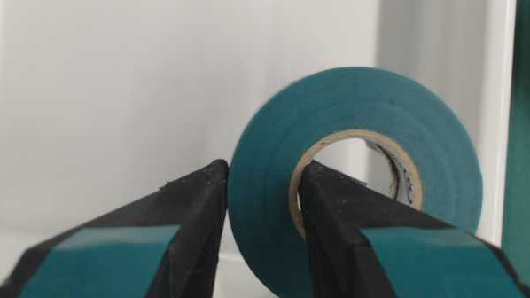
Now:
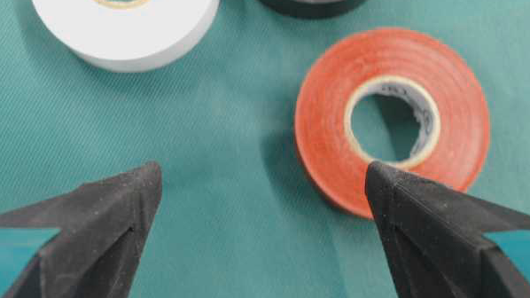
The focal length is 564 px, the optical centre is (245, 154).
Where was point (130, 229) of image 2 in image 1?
on the gripper
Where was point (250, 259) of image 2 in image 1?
out of view
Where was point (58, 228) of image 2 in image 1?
on the gripper
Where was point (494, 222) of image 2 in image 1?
on the gripper
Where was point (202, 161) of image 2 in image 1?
out of view
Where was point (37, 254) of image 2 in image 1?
on the gripper
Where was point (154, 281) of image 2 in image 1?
out of view
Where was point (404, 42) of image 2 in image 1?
out of view
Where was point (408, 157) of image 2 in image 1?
out of view
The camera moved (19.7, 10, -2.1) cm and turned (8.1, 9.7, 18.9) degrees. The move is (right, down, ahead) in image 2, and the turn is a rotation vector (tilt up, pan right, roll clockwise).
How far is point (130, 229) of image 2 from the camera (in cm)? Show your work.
Same point in image 1: it moves with the camera, so can't triangulate
Depth by eye ≈ 14.2 cm
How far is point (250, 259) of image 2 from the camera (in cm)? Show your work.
Same point in image 1: out of view, so can't triangulate
Depth by eye ≈ 22.6 cm
